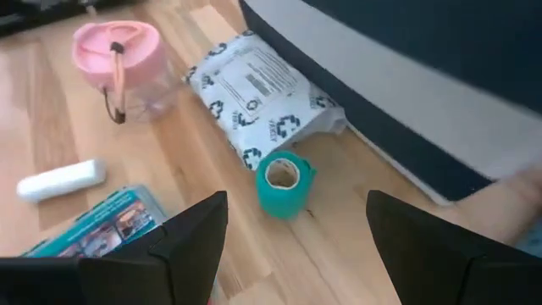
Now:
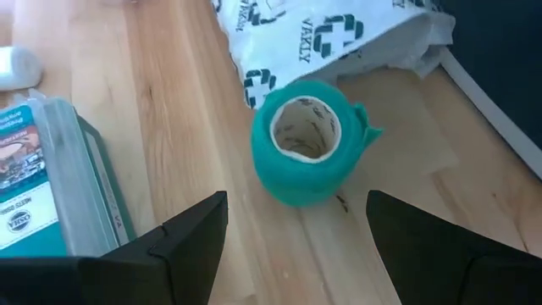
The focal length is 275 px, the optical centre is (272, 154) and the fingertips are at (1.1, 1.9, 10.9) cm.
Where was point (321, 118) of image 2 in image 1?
[288, 167]
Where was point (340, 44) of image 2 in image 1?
[290, 130]
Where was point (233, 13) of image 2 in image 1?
[228, 119]
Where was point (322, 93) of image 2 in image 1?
[286, 156]
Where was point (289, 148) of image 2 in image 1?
[276, 184]
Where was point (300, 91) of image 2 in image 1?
[275, 156]
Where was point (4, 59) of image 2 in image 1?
[89, 167]
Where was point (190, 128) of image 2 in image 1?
[211, 187]
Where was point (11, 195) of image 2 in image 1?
[135, 236]
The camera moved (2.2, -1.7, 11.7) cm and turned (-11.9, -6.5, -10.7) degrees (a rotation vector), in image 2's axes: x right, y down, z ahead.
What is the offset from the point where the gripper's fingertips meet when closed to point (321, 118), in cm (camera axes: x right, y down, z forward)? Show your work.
In image 1: (288, 167)
Lens distortion: small
With the camera's turn undone = (288, 167) rotated by (11.9, 6.5, 10.7) degrees = (323, 115)
Shift in y = 115 − 118 = -3 px, too small to triangulate
Estimated depth ≈ 11.9 cm
Right of the camera = (x − centre x) × depth / focal length = (321 − 272) × 11.9 / 275 = 2.1 cm
Down from the camera = (y − centre y) × depth / focal length = (118 − 154) × 11.9 / 275 = -1.6 cm
From the fingertips = (right, down, depth) − fingertips = (2.1, -1.6, 11.9) − (1.1, 1.9, 10.9) = (1.0, -3.5, 1.0) cm
Between the fingers? no
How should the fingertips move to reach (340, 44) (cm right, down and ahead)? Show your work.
In image 1: (290, 130)
Lens distortion: small
With the camera's turn undone = (290, 130) rotated by (11.9, 6.5, 10.7) degrees = (333, 77)
Shift in y = 77 − 44 = 33 px
Pixels from centre = 77 − 154 = -77 px
Depth = (focal length × move down − pixels from centre × move ahead) / shift = (275 × (-1.7) − (-77) × 11.7) / 33 = (-467.5 − (-900.9)) / 33 = 433.4 / 33 = 13.1 cm
Right of the camera = (x − centre x) × depth / focal length = (340 − 272) × 13.1 / 275 = 3.2 cm
Down from the camera = (y − centre y) × depth / focal length = (44 − 154) × 13.1 / 275 = -5.2 cm
From the fingertips = (right, down, depth) − fingertips = (3.2, -5.2, 13.1) − (1.1, 1.9, 10.9) = (2.1, -7.1, 2.2) cm
Between the fingers? no
